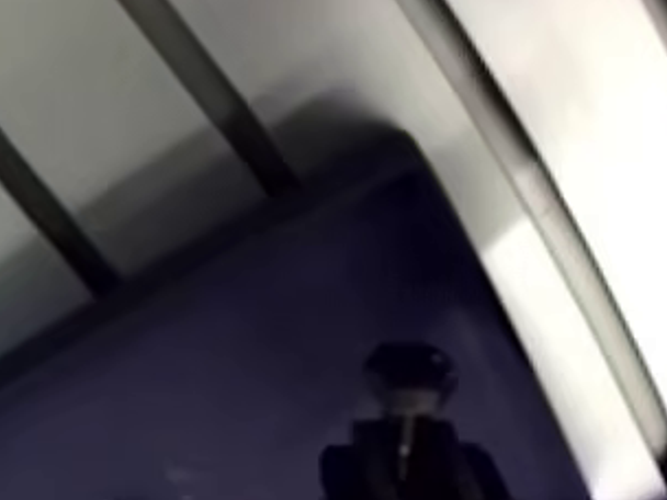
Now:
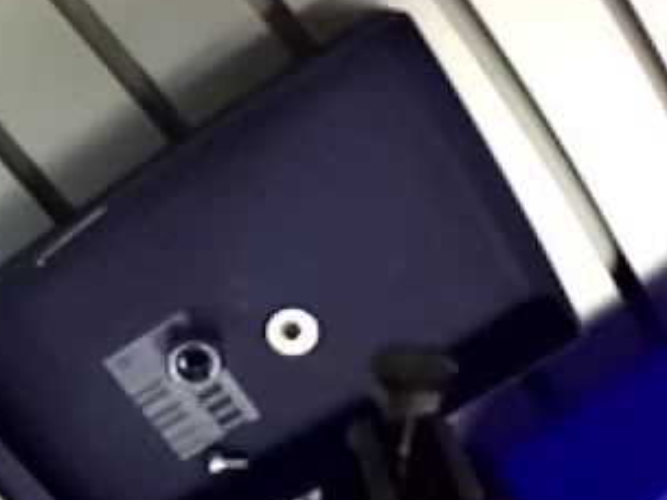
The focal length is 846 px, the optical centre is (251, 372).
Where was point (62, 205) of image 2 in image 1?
out of view
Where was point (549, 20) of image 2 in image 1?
[623, 144]
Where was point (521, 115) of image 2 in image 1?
[570, 266]
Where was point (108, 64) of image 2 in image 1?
[8, 182]
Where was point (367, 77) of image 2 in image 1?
[361, 223]
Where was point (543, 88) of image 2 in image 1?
[604, 237]
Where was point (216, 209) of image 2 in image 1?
[148, 384]
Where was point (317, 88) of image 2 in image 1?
[288, 236]
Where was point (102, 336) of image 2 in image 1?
out of view
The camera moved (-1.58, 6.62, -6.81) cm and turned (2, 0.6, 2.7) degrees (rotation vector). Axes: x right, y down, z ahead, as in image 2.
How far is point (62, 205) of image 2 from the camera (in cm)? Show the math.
Same point in image 1: out of view, so can't triangulate
Estimated depth: about 28.8 cm
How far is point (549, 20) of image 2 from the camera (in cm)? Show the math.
Same point in image 1: (623, 144)
Lens distortion: too large to triangulate
Estimated depth: about 25.3 cm
